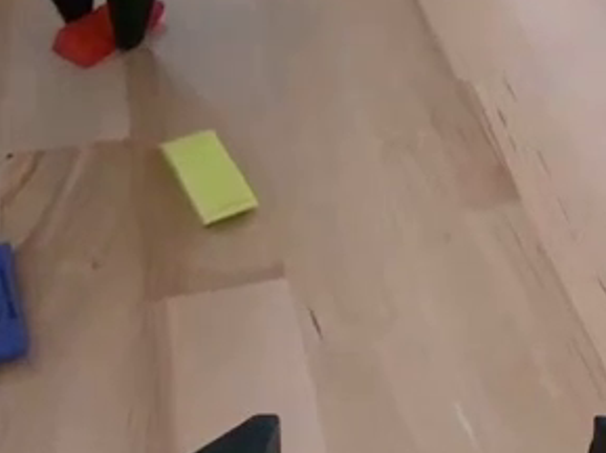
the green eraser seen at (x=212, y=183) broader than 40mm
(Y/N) N
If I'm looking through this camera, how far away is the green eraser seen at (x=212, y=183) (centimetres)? Estimated at 24.8cm.
